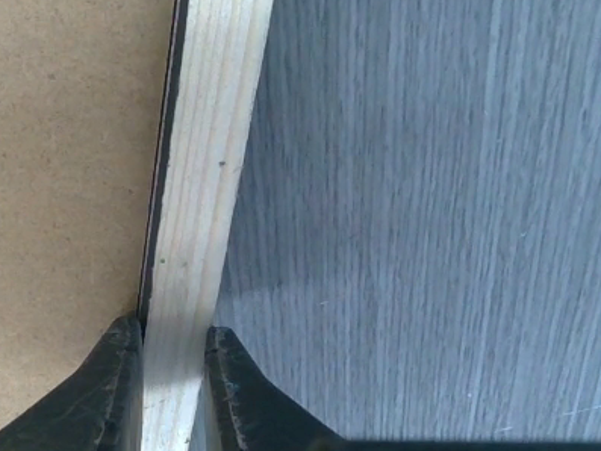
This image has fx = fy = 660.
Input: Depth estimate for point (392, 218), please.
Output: Estimated at 16.5 cm.
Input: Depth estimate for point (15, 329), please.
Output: Estimated at 13.6 cm.
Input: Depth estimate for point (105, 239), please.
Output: Estimated at 13.4 cm.
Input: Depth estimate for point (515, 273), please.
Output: Estimated at 18.7 cm.
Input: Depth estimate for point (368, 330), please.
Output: Estimated at 17.9 cm.
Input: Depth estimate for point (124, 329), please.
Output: Estimated at 13.2 cm.
